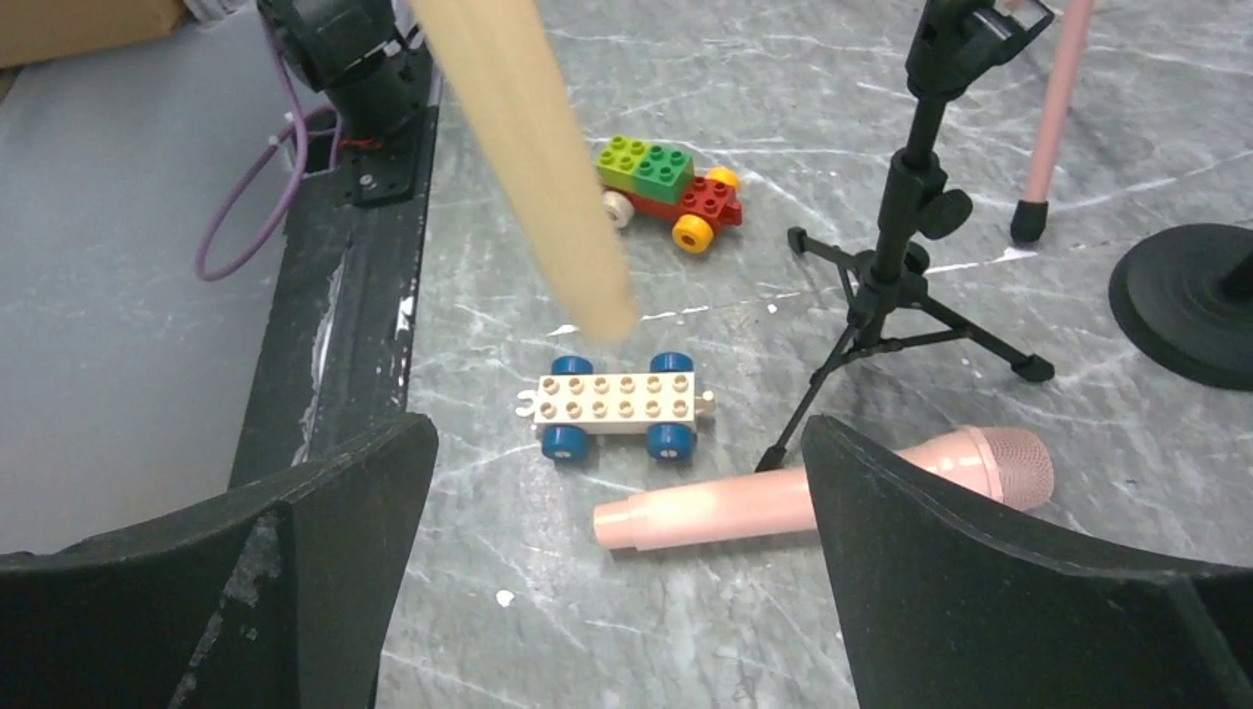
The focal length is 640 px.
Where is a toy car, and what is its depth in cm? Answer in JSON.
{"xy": [585, 405], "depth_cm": 38.3}
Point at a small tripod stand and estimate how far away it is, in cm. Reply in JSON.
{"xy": [972, 37], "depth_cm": 19.7}
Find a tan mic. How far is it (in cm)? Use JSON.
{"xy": [989, 458], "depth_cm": 31.1}
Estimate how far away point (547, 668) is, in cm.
34.1
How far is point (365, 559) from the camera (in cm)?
11.4
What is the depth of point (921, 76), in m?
0.222
